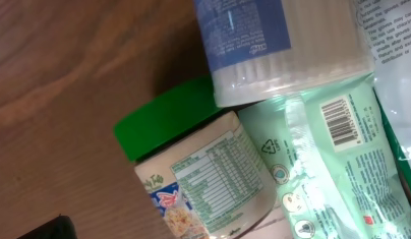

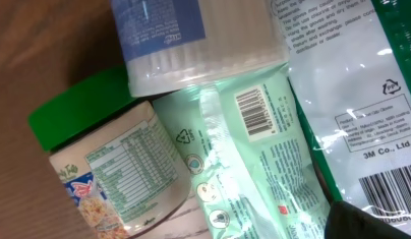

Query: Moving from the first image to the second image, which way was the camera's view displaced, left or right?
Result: right
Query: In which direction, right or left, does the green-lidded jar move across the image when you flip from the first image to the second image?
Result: left
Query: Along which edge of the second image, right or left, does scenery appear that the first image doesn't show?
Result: right
